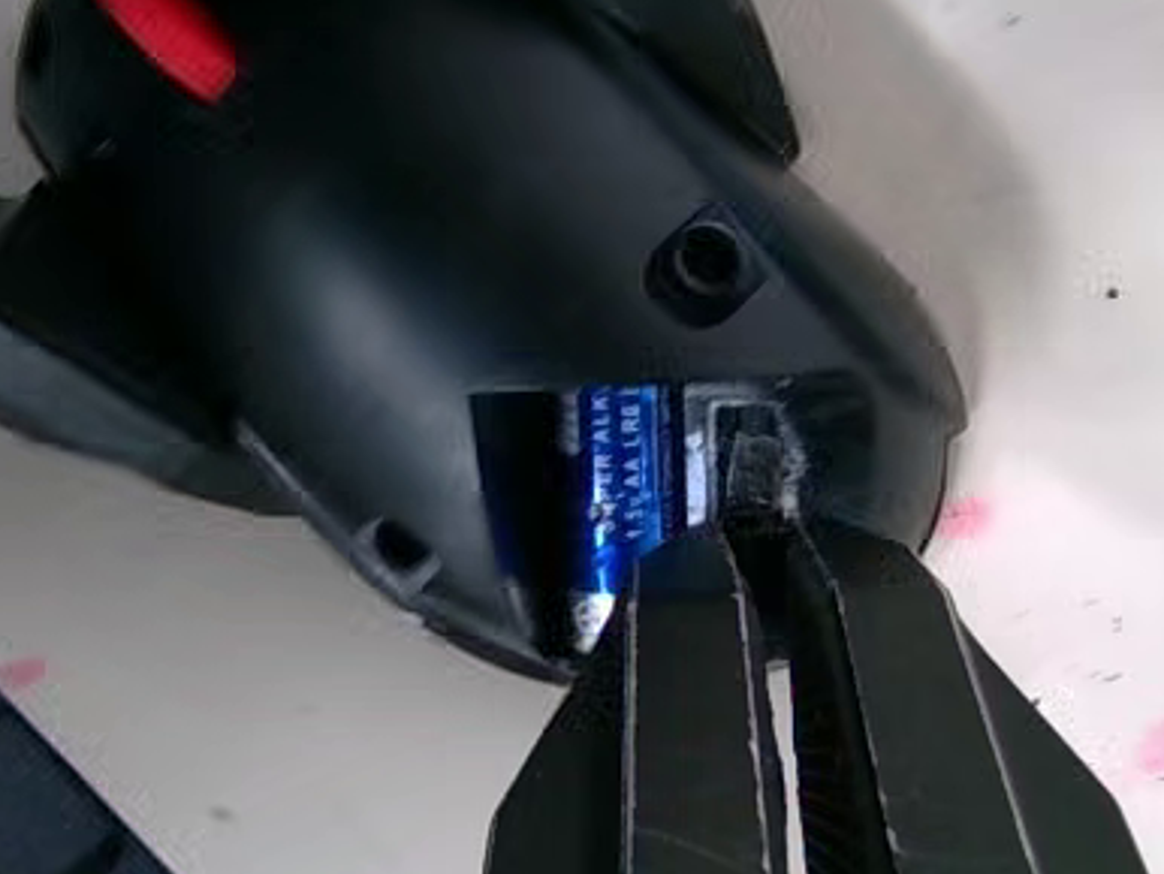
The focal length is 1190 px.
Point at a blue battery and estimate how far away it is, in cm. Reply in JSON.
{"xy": [616, 429], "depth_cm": 11.5}
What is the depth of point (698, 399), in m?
0.11
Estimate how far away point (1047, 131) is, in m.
0.12
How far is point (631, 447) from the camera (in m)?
0.12
